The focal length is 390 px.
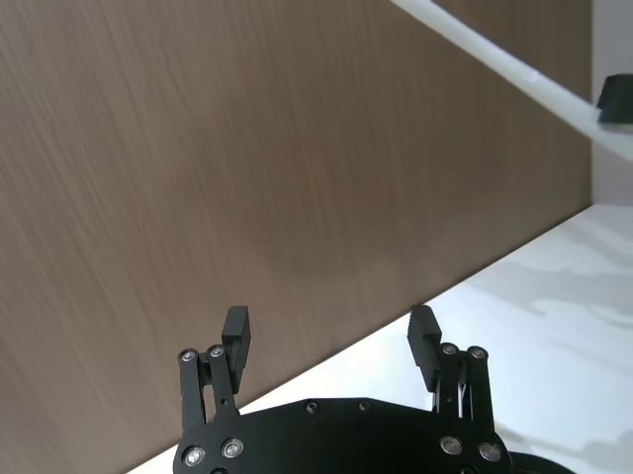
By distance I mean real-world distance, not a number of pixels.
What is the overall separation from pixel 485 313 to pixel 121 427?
432 mm

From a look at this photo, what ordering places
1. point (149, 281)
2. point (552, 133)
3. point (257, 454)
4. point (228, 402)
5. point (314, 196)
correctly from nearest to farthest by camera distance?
point (257, 454) < point (228, 402) < point (149, 281) < point (314, 196) < point (552, 133)

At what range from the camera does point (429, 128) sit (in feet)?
1.622

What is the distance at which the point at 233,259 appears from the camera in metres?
0.400

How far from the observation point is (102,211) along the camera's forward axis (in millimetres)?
332

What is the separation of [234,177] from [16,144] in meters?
0.174

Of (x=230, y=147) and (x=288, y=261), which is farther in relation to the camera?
(x=288, y=261)

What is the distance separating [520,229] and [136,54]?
0.594 metres

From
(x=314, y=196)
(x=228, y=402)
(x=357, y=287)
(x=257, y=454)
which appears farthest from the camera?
(x=357, y=287)

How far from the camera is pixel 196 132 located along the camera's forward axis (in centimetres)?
35.7

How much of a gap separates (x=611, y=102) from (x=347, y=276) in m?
0.329

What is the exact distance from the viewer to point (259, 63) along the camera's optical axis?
1.223ft

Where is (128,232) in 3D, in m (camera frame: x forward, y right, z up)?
(0.345, -0.167, 0.006)

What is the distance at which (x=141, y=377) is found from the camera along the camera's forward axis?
0.377 m

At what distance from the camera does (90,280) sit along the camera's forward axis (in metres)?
0.338

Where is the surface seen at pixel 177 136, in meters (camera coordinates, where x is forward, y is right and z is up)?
(0.350, -0.125, 0.092)

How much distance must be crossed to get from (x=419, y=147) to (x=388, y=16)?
15.5 centimetres

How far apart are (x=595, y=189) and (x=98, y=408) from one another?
2.768ft

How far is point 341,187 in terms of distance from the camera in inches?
17.59

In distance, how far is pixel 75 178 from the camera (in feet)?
1.042

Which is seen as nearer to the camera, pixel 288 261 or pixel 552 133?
pixel 288 261

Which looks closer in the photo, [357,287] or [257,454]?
[257,454]

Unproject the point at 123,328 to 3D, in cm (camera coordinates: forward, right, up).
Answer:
(35.9, -17.9, -8.3)
